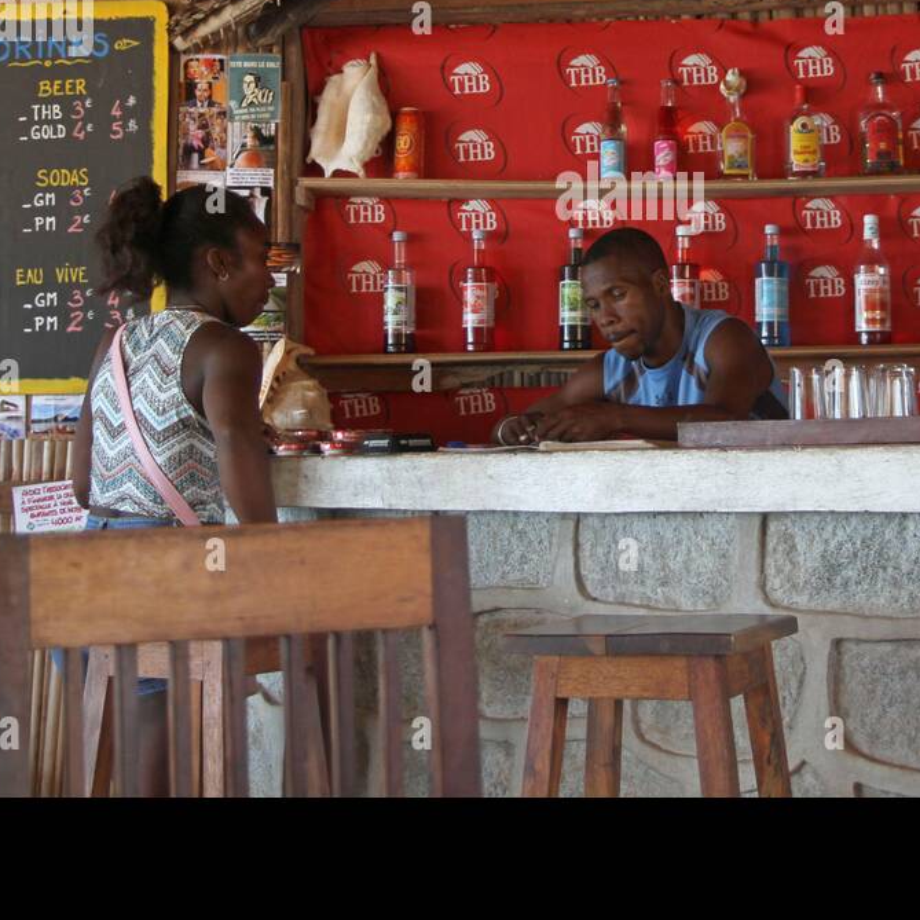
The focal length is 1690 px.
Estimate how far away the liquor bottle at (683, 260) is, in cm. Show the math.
Endpoints: (685, 224), (685, 306)
Physical size ≈ 27.7 cm
Apparent size = 306 − 224 = 82 px
Distance = focal length × physical size / apparent size = 1690 × 27.7 / 82 = 570.9 cm
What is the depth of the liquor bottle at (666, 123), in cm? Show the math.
Endpoints: (666, 78), (666, 180)
Physical size ≈ 34.4 cm
Apparent size = 180 − 78 = 102 px
Distance = focal length × physical size / apparent size = 1690 × 34.4 / 102 = 570.0 cm
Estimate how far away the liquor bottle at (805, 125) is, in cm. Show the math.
Endpoints: (802, 84), (802, 178)
Physical size ≈ 31.3 cm
Apparent size = 178 − 84 = 94 px
Distance = focal length × physical size / apparent size = 1690 × 31.3 / 94 = 562.7 cm
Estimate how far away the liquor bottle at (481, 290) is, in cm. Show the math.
Endpoints: (476, 227), (481, 352)
Physical size ≈ 41.1 cm
Apparent size = √((481 − 476)² + (352 − 227)²) = 125 px
Distance = focal length × physical size / apparent size = 1690 × 41.1 / 125 = 555.7 cm
